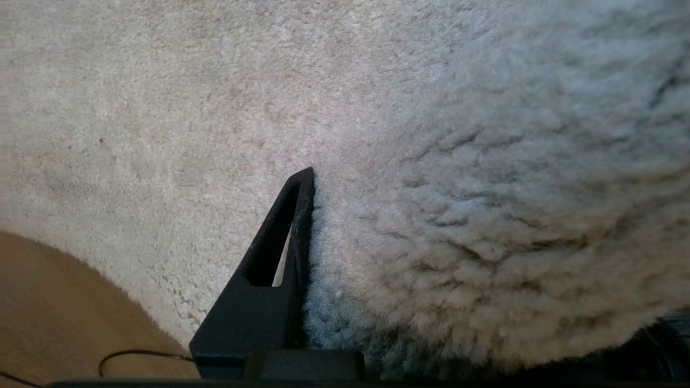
Operator: How far away does point (80, 346) sit from the point where this was shot (cm)?
Robot: 68.5
Operator: What is the depth value of point (23, 309) (cm)?
Robot: 60.2
Operator: Can you estimate how far point (23, 309) is from point (52, 286) (cm)?
Robot: 12.1
Operator: What is the depth value of point (78, 304) (cm)?
Robot: 57.9
